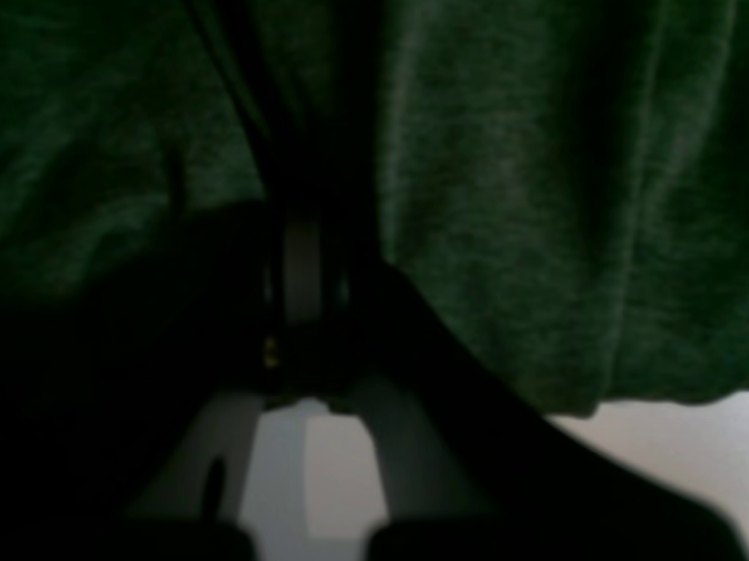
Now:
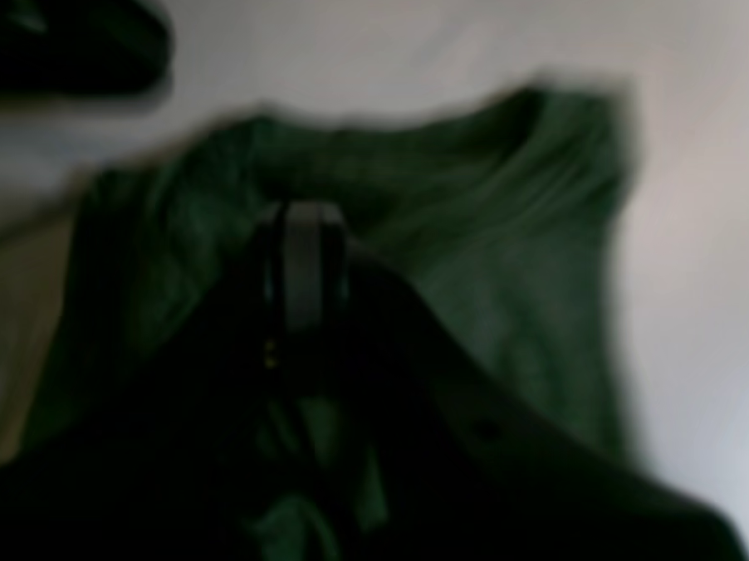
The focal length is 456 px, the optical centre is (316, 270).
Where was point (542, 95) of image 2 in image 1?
out of view
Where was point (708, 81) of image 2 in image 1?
out of view
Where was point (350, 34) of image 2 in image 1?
out of view
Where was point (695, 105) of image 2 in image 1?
out of view
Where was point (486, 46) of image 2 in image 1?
out of view
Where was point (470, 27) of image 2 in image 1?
out of view
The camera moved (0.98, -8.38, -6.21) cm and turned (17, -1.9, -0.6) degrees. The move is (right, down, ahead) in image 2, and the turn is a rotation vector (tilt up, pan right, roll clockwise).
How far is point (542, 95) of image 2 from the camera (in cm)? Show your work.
Same point in image 1: out of view, so can't triangulate
Depth by eye ≈ 19.8 cm
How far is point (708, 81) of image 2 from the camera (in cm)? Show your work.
Same point in image 1: out of view, so can't triangulate
Depth by eye ≈ 18.9 cm
